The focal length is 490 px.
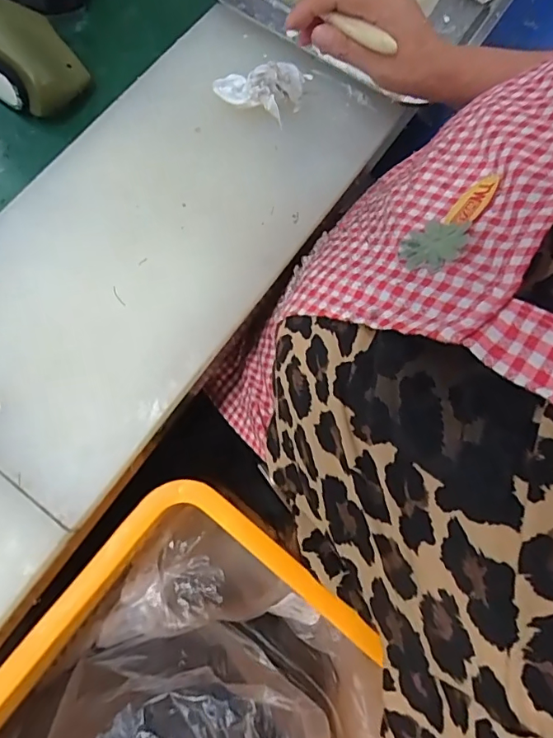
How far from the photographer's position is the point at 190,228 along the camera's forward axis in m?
0.452

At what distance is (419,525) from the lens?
217mm

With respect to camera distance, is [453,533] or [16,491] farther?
[16,491]

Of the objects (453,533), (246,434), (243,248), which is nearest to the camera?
(453,533)

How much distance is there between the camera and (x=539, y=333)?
193 millimetres

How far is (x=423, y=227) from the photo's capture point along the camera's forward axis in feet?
0.887

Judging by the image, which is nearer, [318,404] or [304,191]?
[318,404]

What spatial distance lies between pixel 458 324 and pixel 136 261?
314 millimetres

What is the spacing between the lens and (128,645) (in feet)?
1.612

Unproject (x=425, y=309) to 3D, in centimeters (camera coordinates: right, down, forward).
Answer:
(7.1, -3.0, 23.8)

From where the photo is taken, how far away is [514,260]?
22.0 cm

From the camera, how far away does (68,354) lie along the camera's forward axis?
415mm

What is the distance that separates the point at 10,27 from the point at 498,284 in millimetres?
567

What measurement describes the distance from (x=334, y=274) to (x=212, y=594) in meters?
0.332

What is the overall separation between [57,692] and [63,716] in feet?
0.230

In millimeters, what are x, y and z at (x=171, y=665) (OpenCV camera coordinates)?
(-95, 257, 457)

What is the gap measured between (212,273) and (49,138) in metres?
0.270

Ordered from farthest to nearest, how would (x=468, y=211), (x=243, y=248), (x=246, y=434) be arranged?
(x=246, y=434)
(x=243, y=248)
(x=468, y=211)

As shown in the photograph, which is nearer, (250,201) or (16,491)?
(16,491)

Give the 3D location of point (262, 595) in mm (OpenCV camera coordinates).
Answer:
(-17, 226, 528)

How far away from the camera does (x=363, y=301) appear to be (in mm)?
272

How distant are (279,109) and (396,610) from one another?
43.7cm

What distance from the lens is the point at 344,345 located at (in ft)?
0.902
